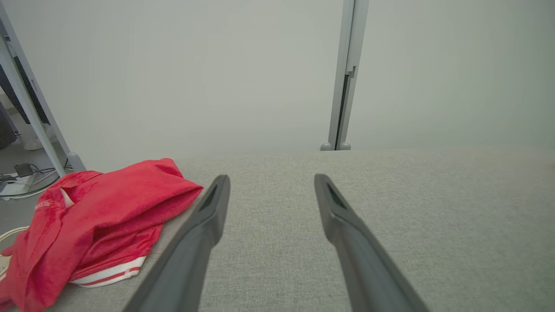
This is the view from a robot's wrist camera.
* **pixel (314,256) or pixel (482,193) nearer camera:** pixel (314,256)
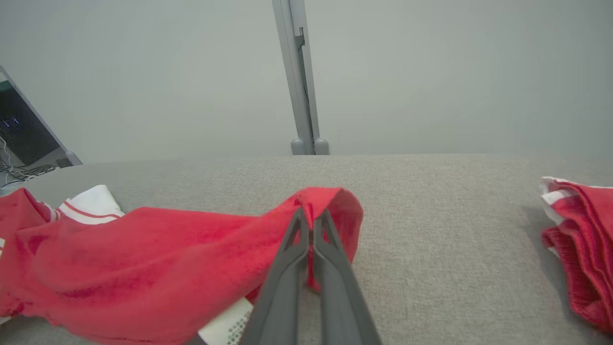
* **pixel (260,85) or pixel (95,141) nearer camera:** pixel (260,85)
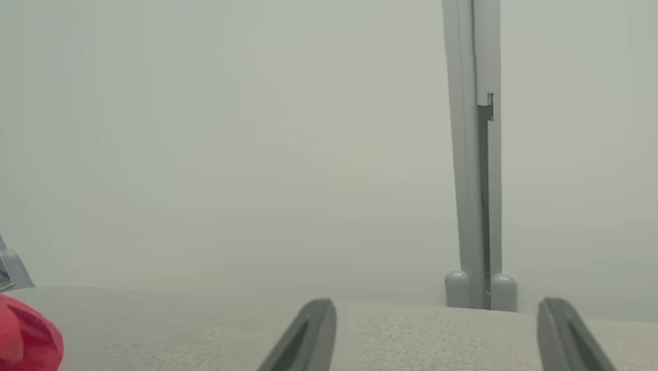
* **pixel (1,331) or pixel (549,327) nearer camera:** pixel (549,327)
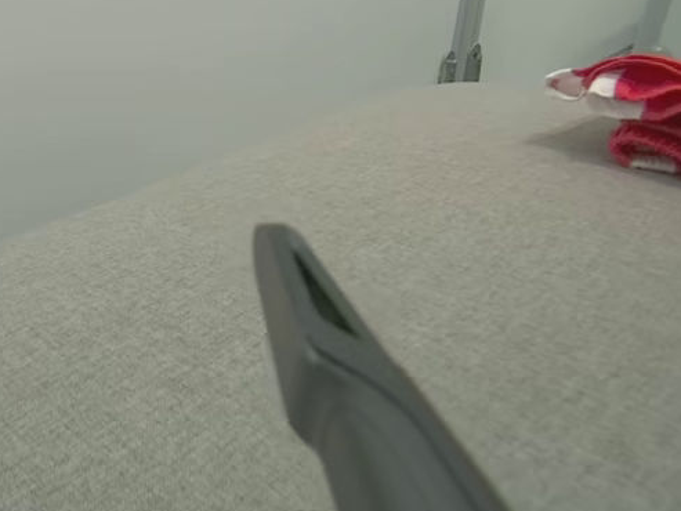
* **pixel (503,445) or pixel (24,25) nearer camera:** pixel (503,445)
